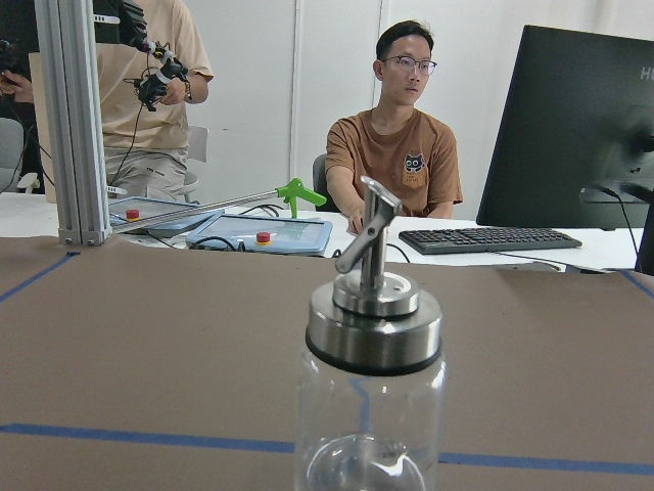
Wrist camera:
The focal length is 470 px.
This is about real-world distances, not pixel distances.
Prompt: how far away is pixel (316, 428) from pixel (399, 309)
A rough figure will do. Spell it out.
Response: Five centimetres

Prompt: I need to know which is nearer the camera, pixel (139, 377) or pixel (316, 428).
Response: Pixel (316, 428)

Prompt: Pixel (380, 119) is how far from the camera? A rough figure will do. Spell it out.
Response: One hundred sixty-three centimetres

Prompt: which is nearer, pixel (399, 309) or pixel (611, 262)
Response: Pixel (399, 309)

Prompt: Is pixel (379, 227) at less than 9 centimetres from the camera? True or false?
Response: False

